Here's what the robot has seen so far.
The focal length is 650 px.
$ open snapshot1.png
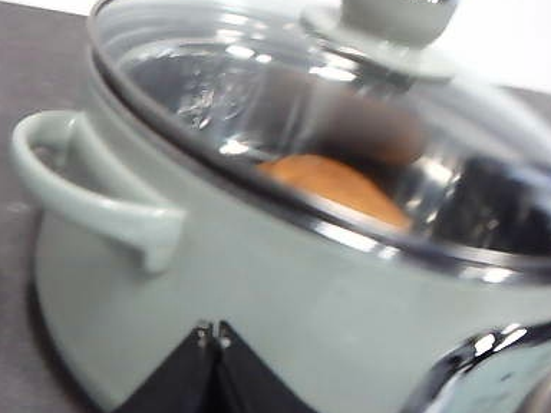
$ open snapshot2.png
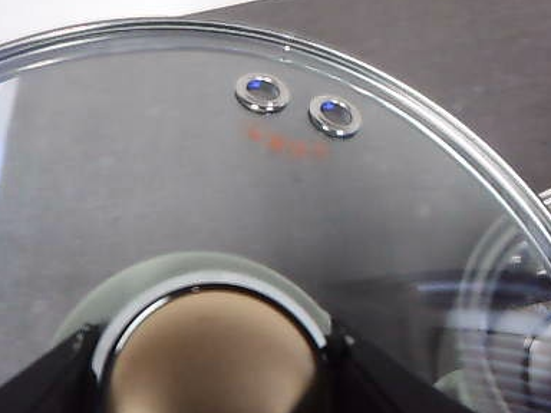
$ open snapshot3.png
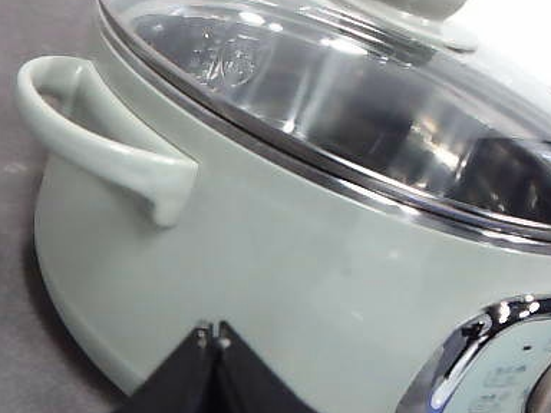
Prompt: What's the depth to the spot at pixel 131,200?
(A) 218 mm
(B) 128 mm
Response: A

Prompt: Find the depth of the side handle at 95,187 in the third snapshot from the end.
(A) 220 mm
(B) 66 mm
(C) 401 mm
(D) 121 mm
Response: A

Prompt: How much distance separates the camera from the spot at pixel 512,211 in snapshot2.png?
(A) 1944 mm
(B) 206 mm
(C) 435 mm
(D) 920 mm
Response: B

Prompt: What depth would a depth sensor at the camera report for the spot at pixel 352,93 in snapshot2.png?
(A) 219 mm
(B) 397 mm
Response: A

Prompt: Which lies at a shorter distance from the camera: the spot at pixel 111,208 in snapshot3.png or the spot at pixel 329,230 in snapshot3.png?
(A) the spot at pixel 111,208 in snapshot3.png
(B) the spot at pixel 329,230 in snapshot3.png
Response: B

